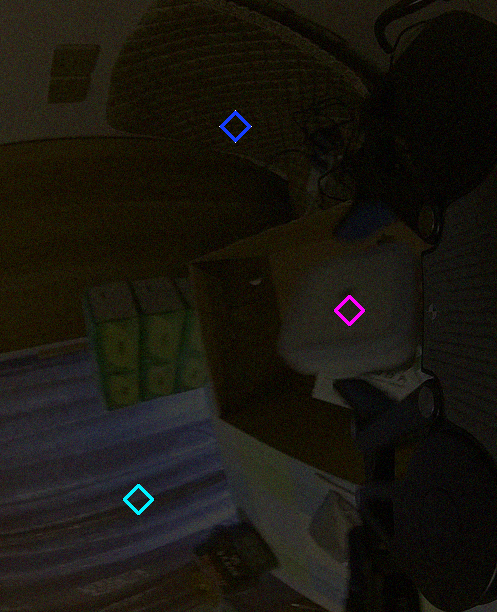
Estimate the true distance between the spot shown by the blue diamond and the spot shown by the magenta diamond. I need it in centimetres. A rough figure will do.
70

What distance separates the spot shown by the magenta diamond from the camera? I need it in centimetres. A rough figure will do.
11

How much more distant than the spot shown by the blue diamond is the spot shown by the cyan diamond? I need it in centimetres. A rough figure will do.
63

